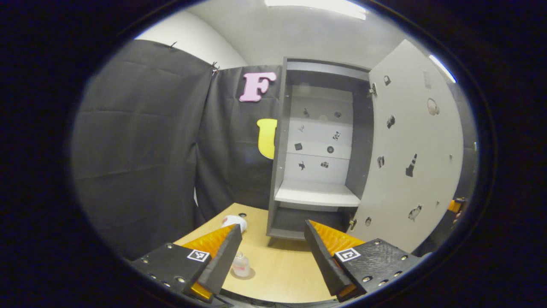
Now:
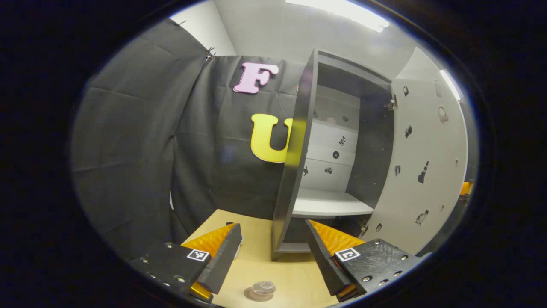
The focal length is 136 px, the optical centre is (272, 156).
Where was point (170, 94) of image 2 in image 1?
[186, 110]
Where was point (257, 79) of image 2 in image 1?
[258, 88]
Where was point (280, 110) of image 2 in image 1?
[281, 113]
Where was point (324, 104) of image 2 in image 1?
[316, 103]
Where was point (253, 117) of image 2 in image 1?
[258, 122]
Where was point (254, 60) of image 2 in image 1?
[254, 70]
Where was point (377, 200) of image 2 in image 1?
[362, 192]
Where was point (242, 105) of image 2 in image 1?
[249, 113]
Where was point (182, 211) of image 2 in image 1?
[204, 205]
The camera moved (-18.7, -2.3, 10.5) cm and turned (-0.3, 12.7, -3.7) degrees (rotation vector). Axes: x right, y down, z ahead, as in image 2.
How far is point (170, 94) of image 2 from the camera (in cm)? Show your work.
Same point in image 1: (186, 110)
Lens distortion: too large to triangulate
Depth ≈ 68.0 cm
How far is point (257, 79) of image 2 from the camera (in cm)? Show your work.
Same point in image 1: (258, 88)
Lens distortion: too large to triangulate
Depth ≈ 92.5 cm
